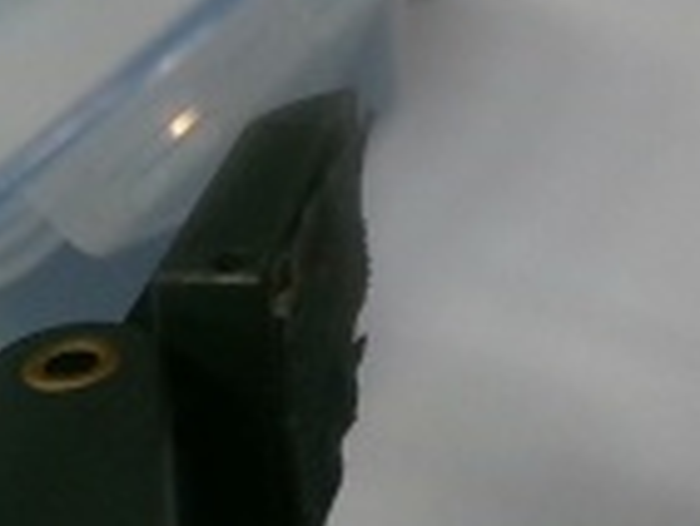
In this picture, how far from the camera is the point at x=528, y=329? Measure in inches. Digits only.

8.2

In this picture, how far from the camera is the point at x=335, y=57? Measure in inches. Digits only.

7.9

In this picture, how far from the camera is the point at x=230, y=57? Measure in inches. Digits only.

6.8

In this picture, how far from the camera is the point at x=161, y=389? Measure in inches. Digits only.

2.8

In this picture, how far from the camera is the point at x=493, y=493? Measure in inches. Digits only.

7.5

